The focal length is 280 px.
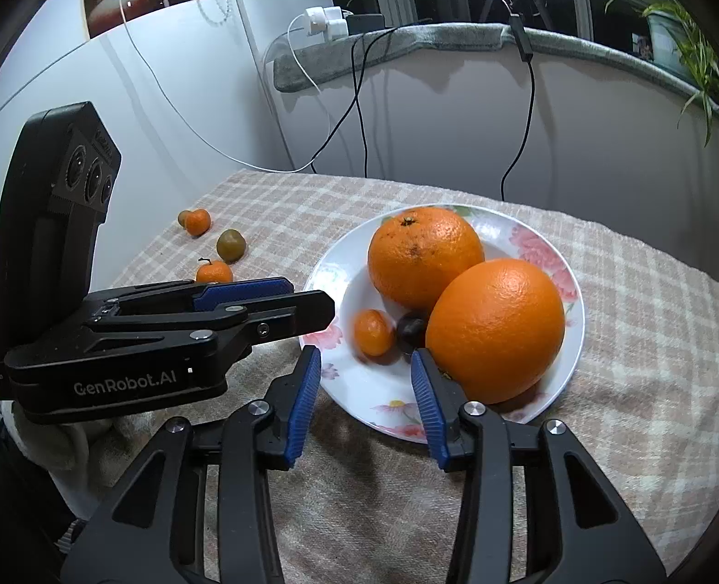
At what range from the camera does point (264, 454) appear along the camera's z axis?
0.208 feet

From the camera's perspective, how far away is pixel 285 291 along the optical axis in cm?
16.4

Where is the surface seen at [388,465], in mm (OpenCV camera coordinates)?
(15, 91, 128)

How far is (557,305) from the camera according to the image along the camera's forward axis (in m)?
0.099

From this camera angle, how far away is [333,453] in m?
0.137

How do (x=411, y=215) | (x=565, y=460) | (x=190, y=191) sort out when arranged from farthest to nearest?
(x=190, y=191) → (x=411, y=215) → (x=565, y=460)

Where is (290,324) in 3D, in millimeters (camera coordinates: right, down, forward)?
(-28, 13, 111)

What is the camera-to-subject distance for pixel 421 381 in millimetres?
101

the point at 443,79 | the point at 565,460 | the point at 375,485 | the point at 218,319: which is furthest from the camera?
the point at 443,79

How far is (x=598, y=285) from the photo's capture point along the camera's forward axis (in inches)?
6.57

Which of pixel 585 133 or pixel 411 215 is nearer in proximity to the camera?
pixel 411 215

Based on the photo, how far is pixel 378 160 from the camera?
0.477 m

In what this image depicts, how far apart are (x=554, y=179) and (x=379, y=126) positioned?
0.975ft

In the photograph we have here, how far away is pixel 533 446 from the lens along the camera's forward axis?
0.207 feet

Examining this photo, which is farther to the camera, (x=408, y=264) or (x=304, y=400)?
(x=408, y=264)

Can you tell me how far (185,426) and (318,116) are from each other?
54.6cm

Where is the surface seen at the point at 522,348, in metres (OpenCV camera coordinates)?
(0.062, 0.022, 0.093)

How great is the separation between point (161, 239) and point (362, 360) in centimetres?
40.4

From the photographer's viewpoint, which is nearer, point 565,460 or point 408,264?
point 565,460

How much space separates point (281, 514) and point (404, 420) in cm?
9.0

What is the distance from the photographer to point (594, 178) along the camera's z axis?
0.896ft

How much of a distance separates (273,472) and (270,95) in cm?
62.5

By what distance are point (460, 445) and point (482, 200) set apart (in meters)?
0.261
